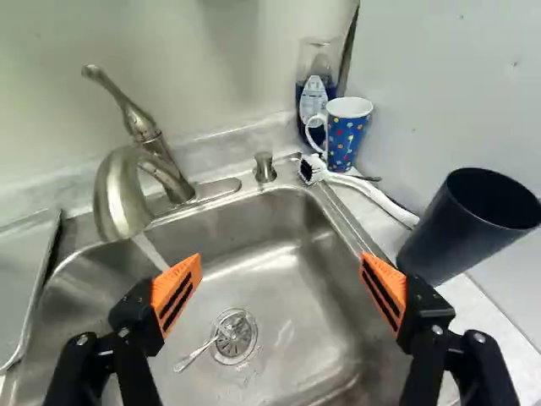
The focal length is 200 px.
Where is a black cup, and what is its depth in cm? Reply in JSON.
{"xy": [482, 211], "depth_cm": 24.4}
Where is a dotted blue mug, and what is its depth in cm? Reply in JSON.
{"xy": [347, 118], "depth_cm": 37.8}
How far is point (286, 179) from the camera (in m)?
0.490
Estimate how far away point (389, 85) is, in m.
0.352
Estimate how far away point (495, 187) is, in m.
0.226
